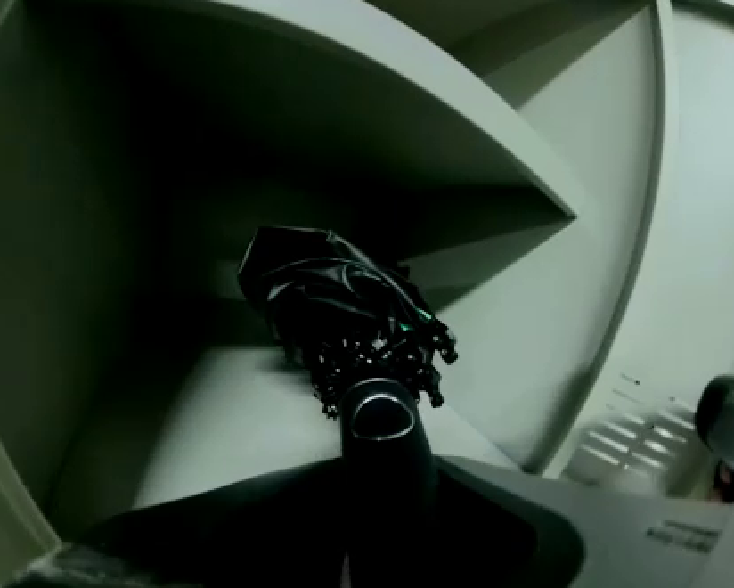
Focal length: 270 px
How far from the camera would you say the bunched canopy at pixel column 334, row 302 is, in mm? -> Close to 113mm.
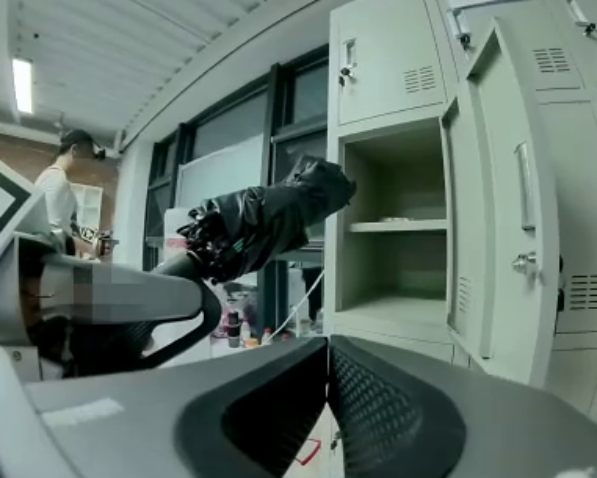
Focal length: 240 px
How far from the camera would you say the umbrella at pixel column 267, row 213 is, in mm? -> Close to 214mm.
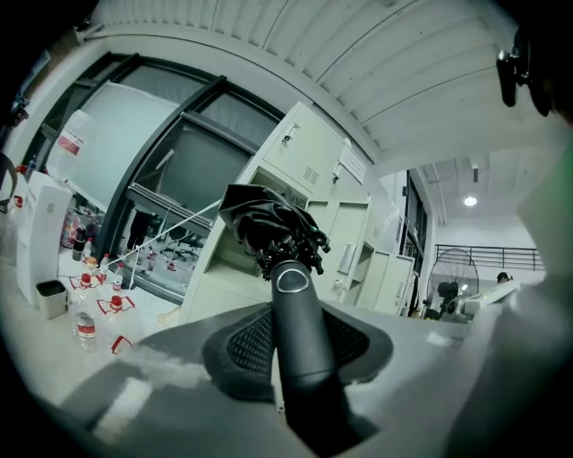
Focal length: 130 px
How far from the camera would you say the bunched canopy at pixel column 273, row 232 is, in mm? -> Close to 114mm.
